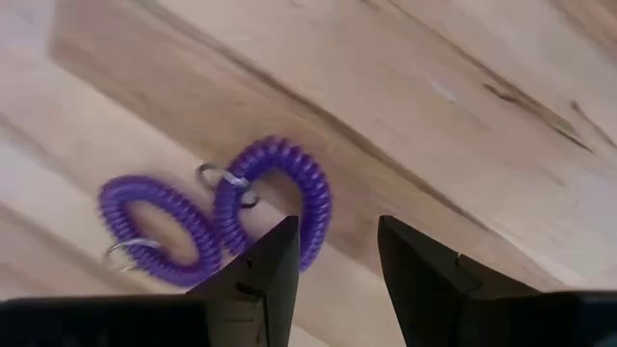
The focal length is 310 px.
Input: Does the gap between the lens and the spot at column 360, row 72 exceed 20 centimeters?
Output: no
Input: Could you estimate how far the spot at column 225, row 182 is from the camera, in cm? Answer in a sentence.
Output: The camera sees the spot at column 225, row 182 at a depth of 11.5 centimeters.
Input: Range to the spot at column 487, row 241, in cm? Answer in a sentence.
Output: From the viewpoint of this photo, the spot at column 487, row 241 is 11.5 centimeters away.
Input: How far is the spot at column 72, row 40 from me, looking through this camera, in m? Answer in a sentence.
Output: In camera coordinates, the spot at column 72, row 40 has a depth of 0.107 meters.
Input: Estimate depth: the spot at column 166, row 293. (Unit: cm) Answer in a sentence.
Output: From the lens, the spot at column 166, row 293 is about 16.1 centimeters away.
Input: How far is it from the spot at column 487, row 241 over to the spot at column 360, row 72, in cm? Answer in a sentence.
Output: The spot at column 360, row 72 lies at a distance from the spot at column 487, row 241 of about 7.7 centimeters.
